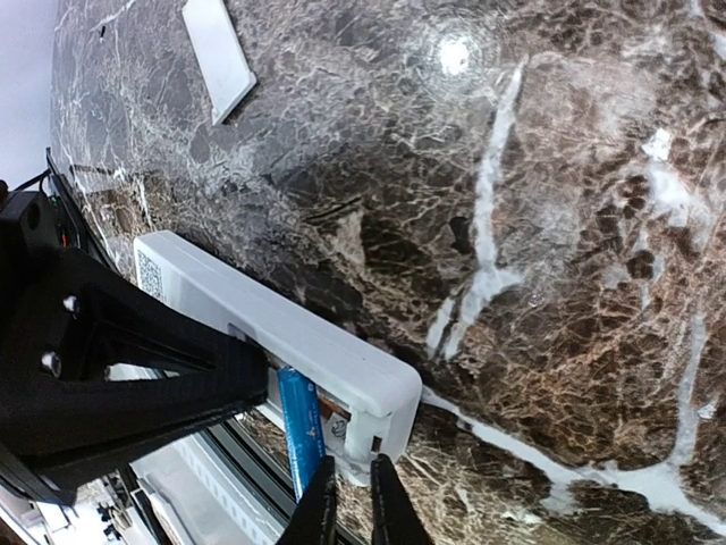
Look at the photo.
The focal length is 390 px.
- depth of the point at [462, 345]
Measure in centimeters. Round it.
- 9 centimeters.
- Between the point at [362, 223] and the point at [58, 181], how far is it (centimeters)? Round it.
- 51 centimeters.
- How far is the point at [111, 312] from where the picture was taken (centimeters)? Round it.
- 11 centimeters.
